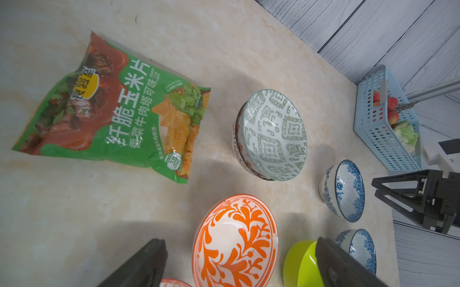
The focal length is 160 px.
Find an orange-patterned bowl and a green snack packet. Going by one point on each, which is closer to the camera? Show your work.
Orange-patterned bowl: pixel (235, 247), depth ≈ 22.5 cm
Green snack packet: pixel (122, 112), depth ≈ 15.8 cm
Depths: 15.8 < 22.5
Closer: green snack packet
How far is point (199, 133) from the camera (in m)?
0.236
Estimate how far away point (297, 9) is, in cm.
37.6
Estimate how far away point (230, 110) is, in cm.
26.9
